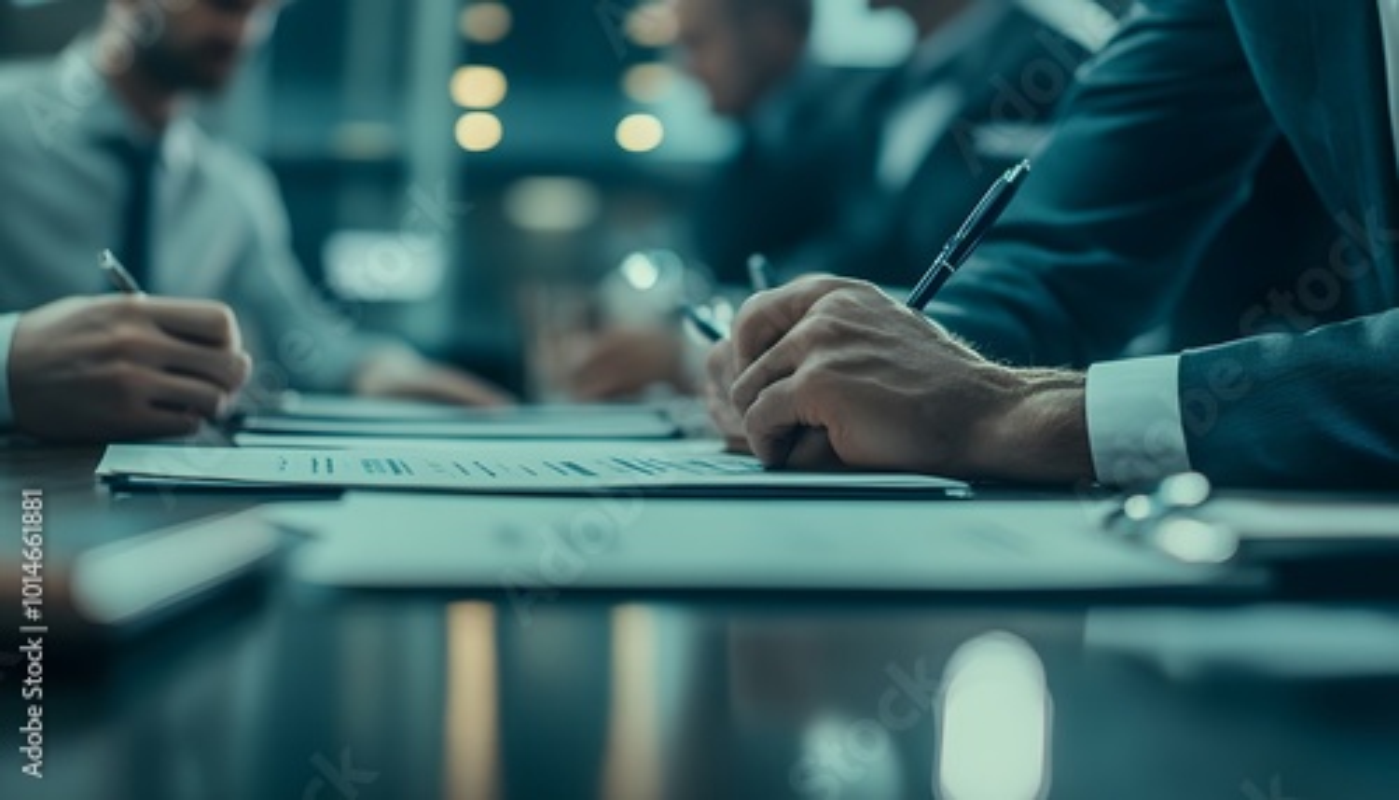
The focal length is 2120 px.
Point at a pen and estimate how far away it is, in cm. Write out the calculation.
Location: (969, 236)
Edge pixels: (913, 309), (1028, 160)
Size in pixels = √((1028 − 913)² + (309 − 160)²) = 188 px
Physical size ≈ 7.8 cm
Distance from the camera = focal length × physical size / size in pixels = 2120 × 7.8 / 188 = 88.0 cm
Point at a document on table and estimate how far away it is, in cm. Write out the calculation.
Location: (723, 544)
Edge pixels: (270, 518), (1252, 577)
Size in pixels = √((1252 − 270)² + (577 − 518)²) = 984 px
Physical size ≈ 29.3 cm
Distance from the camera = focal length × physical size / size in pixels = 2120 × 29.3 / 984 = 63.1 cm
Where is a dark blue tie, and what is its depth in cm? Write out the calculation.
Location: (135, 205)
Edge pixels: (135, 144), (141, 283)
Size in pixels = √((141 − 135)² + (283 − 144)²) = 139 px
Physical size ≈ 12.0 cm
Distance from the camera = focal length × physical size / size in pixels = 2120 × 12.0 / 139 = 183.0 cm
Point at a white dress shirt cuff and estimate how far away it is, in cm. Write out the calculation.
Location: (1137, 420)
Edge pixels: (1137, 359), (1137, 482)
Size in pixels = 482 − 359 = 123 px
Physical size ≈ 4.9 cm
Distance from the camera = focal length × physical size / size in pixels = 2120 × 4.9 / 123 = 84.5 cm
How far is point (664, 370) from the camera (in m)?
1.70
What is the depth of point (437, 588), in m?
0.60
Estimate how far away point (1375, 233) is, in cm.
95.1
